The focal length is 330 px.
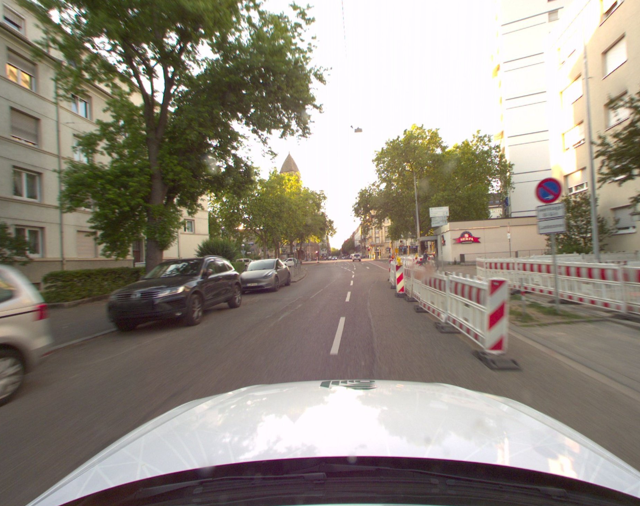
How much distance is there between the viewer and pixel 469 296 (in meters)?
5.56

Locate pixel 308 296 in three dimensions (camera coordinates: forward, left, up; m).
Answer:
(13.24, 0.40, -1.71)

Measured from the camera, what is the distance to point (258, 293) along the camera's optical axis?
16229 millimetres

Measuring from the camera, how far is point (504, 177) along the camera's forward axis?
43383 millimetres

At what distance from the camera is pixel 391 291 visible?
551 inches

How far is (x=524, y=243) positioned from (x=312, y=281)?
23241 mm

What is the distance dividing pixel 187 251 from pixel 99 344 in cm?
3547

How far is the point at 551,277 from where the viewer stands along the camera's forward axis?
889 cm

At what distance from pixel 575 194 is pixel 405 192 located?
22.7 metres

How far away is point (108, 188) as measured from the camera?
13.9 meters

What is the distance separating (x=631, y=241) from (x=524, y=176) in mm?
35555

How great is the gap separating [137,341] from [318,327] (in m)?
3.78

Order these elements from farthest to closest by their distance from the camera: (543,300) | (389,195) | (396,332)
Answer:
(389,195), (543,300), (396,332)

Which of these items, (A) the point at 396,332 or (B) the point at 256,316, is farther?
(B) the point at 256,316

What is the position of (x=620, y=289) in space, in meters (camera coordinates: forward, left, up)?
(6.42, -6.18, -0.74)

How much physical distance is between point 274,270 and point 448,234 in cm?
2380

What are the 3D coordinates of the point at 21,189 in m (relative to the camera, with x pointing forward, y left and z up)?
(19.32, 16.04, 3.41)

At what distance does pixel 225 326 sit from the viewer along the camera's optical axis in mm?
7992

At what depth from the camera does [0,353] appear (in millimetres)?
4061

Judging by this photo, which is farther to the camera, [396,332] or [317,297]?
[317,297]

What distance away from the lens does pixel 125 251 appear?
16.2 meters

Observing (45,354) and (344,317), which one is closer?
(45,354)

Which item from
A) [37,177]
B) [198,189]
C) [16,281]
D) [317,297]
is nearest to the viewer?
[16,281]
